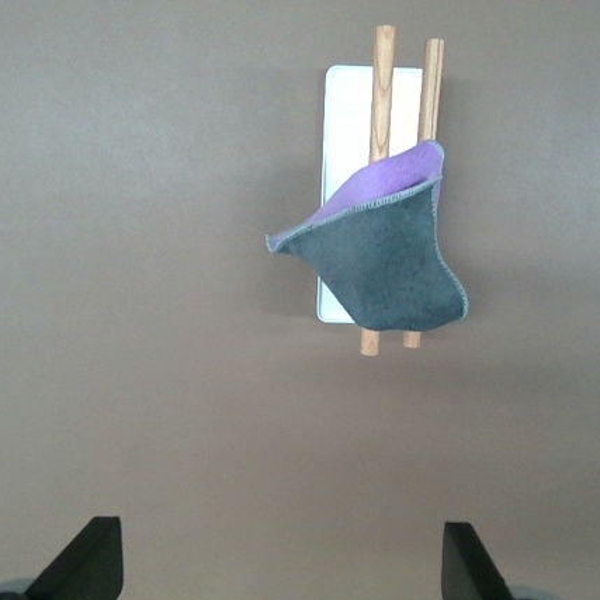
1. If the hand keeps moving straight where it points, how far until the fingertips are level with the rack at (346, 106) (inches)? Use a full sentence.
Along the tool axis, the rack at (346, 106) sits beyond the tool tip by 14.3 in.
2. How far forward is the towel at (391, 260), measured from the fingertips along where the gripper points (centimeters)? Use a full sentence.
For the fingertips to be even with the towel at (391, 260), the arm must advance 26.5 cm.
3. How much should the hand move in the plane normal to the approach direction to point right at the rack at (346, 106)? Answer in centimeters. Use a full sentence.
To line the gripper up with the rack at (346, 106) in its own frame, it should move 3.6 cm right and 25.2 cm up.
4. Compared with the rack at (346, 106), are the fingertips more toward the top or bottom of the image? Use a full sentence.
The fingertips are nearer the bottom of the image than the rack at (346, 106).
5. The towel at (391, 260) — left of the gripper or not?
no
